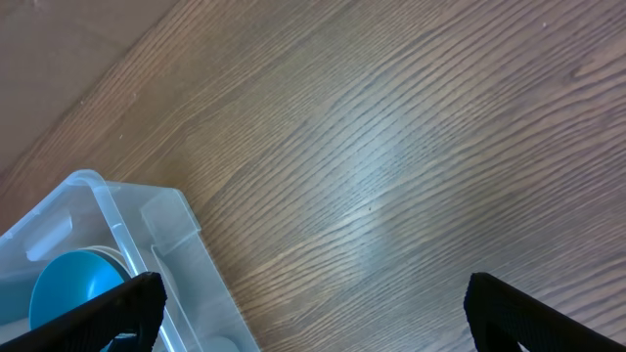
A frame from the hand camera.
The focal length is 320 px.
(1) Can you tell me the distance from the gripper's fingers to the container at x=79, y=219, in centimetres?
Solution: approx 38.9 centimetres
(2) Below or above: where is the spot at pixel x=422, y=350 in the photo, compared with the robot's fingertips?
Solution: below
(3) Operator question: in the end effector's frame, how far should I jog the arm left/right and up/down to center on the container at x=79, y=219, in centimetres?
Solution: left: 27.4 centimetres, down: 13.1 centimetres
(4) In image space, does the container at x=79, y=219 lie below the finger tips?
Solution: no
